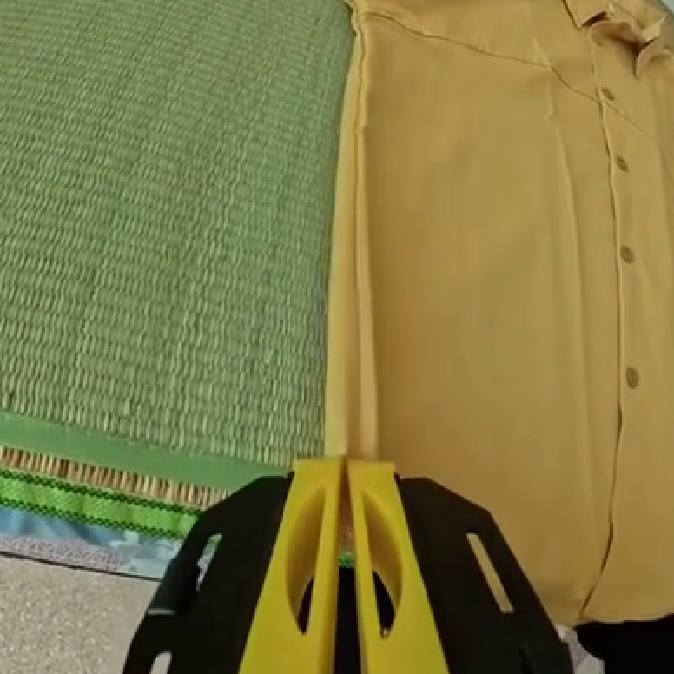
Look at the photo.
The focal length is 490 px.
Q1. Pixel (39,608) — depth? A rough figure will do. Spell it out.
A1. seventy-three centimetres

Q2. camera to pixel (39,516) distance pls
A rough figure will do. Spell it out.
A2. twenty-two centimetres

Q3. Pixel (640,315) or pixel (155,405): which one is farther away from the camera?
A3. pixel (640,315)

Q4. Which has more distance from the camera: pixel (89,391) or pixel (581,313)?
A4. pixel (581,313)

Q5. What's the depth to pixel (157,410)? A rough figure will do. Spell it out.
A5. twenty-five centimetres

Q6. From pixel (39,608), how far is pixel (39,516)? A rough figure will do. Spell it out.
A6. seventy-seven centimetres

